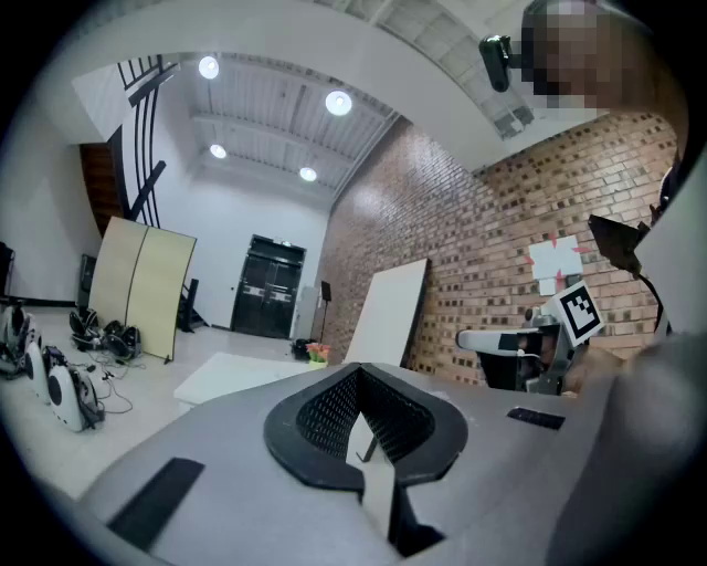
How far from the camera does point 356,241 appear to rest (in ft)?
10.840

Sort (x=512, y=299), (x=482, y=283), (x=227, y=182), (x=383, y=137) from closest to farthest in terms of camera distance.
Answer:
(x=512, y=299) < (x=482, y=283) < (x=383, y=137) < (x=227, y=182)

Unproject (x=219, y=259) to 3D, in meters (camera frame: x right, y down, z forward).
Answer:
(-4.395, -0.691, 4.435)

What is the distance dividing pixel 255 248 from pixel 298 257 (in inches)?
60.28

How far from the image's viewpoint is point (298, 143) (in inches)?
158.93

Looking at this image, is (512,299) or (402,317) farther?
(402,317)

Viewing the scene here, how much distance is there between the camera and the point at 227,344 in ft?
10.610

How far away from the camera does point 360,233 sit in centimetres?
317.1

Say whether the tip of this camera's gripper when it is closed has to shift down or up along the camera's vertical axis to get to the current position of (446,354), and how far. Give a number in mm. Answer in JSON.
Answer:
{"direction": "down", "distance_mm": 511}

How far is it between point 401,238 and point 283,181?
5957mm

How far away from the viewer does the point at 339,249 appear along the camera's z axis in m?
4.146

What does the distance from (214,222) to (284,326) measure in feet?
13.926

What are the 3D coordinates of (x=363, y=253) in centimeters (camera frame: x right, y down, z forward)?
(12.1, -46.9, 285.2)

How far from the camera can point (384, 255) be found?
224.7 cm

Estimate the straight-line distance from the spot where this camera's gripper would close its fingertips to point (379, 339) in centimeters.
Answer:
155.2

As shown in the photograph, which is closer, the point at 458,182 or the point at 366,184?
the point at 458,182

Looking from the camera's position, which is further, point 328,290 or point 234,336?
point 234,336

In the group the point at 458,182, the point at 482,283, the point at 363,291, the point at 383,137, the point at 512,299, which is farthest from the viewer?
the point at 383,137

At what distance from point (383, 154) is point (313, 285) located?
466.0 centimetres

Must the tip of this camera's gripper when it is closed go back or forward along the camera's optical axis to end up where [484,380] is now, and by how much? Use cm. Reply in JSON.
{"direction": "forward", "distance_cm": 70.9}

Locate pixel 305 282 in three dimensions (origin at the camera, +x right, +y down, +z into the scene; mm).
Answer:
(-1852, 58, 5853)

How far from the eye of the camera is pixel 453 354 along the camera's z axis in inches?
42.64

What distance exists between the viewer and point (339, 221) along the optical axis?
4854mm

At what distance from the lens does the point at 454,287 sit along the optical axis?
122.0 centimetres

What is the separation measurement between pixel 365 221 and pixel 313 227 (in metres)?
3.668

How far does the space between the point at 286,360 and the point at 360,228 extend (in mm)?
3210

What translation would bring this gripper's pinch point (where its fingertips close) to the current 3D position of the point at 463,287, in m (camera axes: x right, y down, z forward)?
(0.802, 0.001, 1.039)
